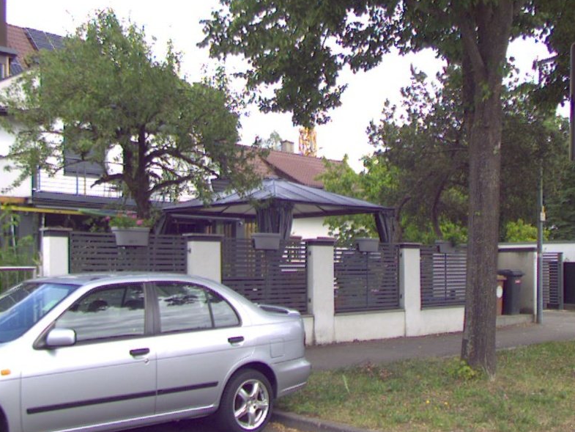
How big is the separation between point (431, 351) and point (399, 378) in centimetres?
341

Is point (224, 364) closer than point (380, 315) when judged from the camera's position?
Yes

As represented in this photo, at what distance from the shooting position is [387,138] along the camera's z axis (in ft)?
55.8

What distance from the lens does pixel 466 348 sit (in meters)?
8.27

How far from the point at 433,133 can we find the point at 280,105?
528 centimetres

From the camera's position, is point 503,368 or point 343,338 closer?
point 503,368

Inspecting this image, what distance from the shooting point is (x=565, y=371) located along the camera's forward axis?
9.13 metres

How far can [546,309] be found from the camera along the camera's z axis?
20.8 metres

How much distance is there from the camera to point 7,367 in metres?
4.69

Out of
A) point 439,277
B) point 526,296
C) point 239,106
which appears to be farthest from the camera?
point 526,296

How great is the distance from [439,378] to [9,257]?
5.81 metres

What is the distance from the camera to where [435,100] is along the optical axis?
8.36m

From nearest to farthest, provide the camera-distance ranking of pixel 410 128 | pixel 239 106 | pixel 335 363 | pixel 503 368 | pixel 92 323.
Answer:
pixel 92 323 < pixel 503 368 < pixel 335 363 < pixel 239 106 < pixel 410 128

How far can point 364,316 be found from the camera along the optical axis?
1318cm

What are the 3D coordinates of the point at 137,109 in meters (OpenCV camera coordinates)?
(-2.20, -1.48, 10.61)

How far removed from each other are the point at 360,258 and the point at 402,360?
3.42 metres

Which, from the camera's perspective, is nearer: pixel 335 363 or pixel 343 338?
pixel 335 363

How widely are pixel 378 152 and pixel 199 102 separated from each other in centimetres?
662

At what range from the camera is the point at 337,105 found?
1193 cm

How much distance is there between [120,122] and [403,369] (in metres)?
5.12

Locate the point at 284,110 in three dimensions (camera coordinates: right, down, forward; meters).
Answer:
(-0.06, -1.70, 12.39)

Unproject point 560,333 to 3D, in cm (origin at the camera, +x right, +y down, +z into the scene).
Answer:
(542, 226, 1465)

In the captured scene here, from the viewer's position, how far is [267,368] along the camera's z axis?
21.7ft
